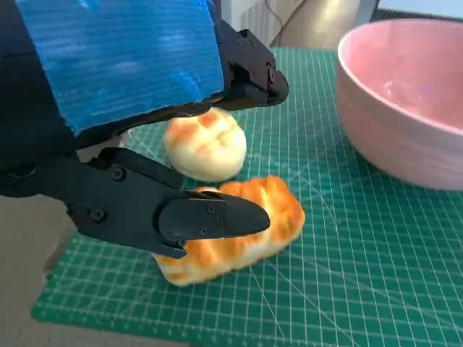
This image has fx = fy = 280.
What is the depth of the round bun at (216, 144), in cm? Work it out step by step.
Real span ≈ 7.1 cm
Endpoints: (169, 158), (245, 137)
Span in the image = √((245 − 169)² + (158 − 137)²) = 79 px
Distance = focal length × real span ÷ span in the image = 280 × 7.1 ÷ 79 = 25.2 cm
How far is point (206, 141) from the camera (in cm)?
24.3
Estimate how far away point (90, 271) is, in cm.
20.8
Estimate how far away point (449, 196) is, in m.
0.259
